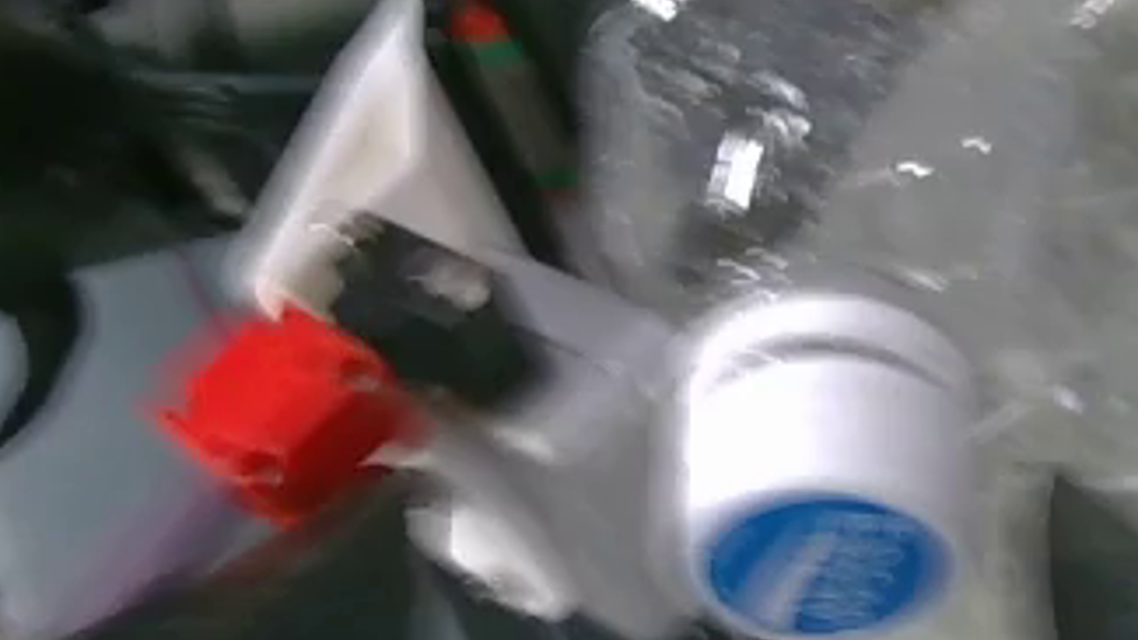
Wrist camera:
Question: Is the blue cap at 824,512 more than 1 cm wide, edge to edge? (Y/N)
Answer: Y

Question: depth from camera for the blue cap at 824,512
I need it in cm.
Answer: It's roughly 13 cm from the lens.

